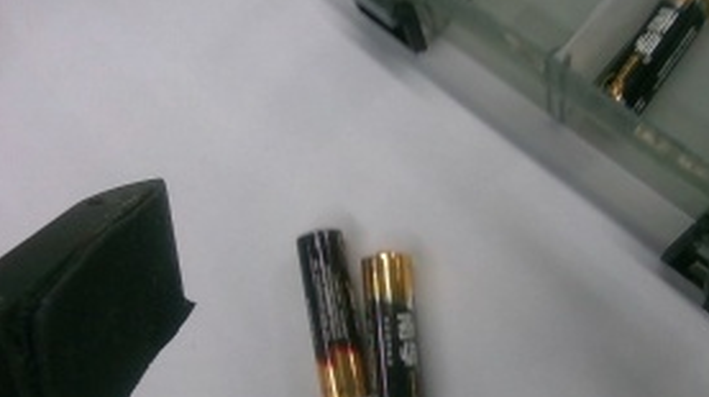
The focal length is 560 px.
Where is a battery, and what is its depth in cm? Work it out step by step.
Pixel: (387, 267)
Endpoints: (369, 346), (415, 342)
Span in pixels = √((415 - 369)² + (346 - 342)²) = 46 px
Physical span ≈ 1.3 cm
Depth = focal length · physical span / span in pixels = 560 · 1.3 / 46 = 15.8 cm
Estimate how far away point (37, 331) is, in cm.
5.7
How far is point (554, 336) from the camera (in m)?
0.15
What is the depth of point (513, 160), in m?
0.16
